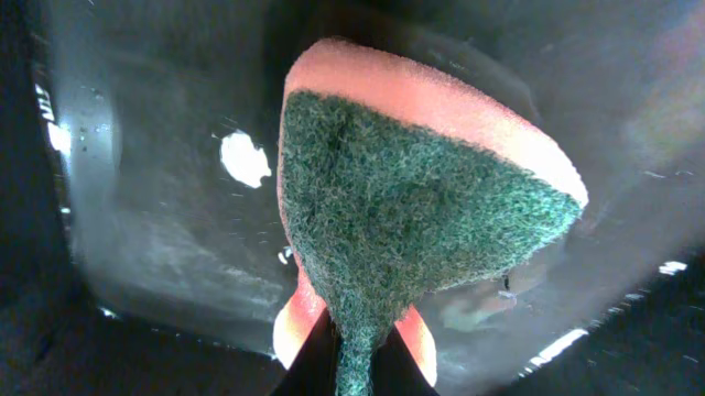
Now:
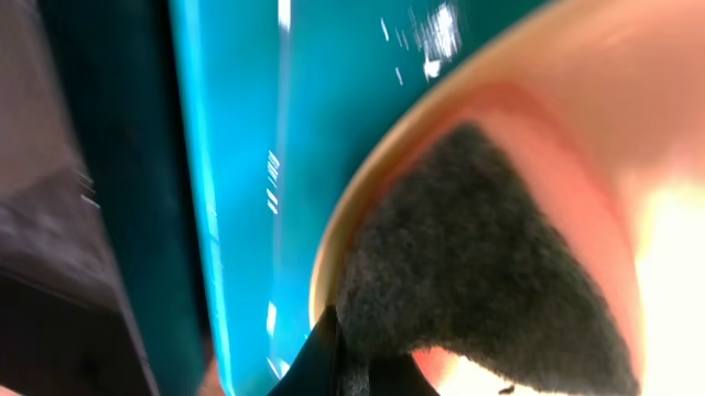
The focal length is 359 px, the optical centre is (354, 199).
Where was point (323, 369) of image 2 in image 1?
on the gripper
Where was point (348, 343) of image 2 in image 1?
on the gripper
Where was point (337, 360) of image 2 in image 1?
on the gripper
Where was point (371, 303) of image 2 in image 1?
moved
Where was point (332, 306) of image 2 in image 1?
on the gripper
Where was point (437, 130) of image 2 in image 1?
out of view
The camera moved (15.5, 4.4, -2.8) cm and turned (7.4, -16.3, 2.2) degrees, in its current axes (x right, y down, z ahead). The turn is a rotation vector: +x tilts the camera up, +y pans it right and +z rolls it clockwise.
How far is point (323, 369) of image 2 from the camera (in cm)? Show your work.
In image 1: it moves with the camera, so can't triangulate
Depth ≈ 6.2 cm
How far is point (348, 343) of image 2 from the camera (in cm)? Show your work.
In image 1: it moves with the camera, so can't triangulate
Depth ≈ 7.5 cm
